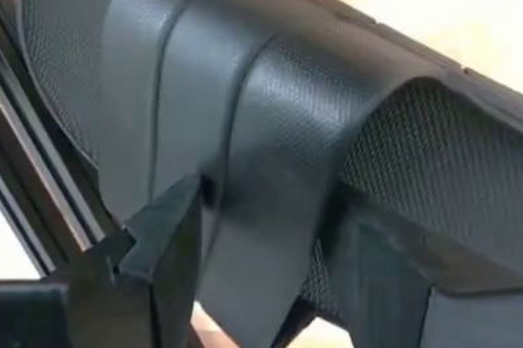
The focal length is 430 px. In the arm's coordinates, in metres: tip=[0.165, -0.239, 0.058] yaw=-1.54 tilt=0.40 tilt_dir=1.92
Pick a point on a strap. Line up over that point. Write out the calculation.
Strap: pixel (244, 207)
Going straight down, the gripper lands at: (260, 191)
Offset right in the picture ~ -0.001 m
Offset up in the picture ~ 0.002 m
Picture right, in the arm's axes = (cos(yaw), sin(yaw)) = (cos(-1.54), sin(-1.54)) = (0.031, -1.000)
Picture up, in the arm's axes = (-sin(yaw), cos(yaw)) = (1.000, 0.031)
Move = offset right * picture right + offset up * picture up = -0.001 * (0.031, -1.000) + 0.002 * (1.000, 0.031) = (0.002, 0.001) m
Target = tip + move = (0.165, -0.239) + (0.002, 0.001) = (0.167, -0.238) m
Length of the move = sqrt(0.002**2 + 0.001**2) = 0.002 m
Lined up already (within 0.02 m)? 0.002 < 0.02, so yes
